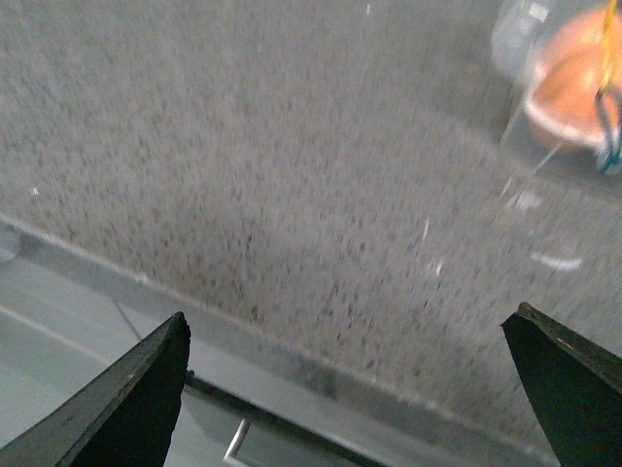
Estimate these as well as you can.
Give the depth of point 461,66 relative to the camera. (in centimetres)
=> Around 28.4 centimetres.
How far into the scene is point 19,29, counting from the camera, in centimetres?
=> Around 26.4 centimetres.
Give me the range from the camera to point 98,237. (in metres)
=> Around 0.168 metres.
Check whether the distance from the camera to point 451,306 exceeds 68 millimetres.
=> Yes.
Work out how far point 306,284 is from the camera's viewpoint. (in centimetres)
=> Around 16.3 centimetres.
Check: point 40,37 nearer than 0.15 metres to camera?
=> No.
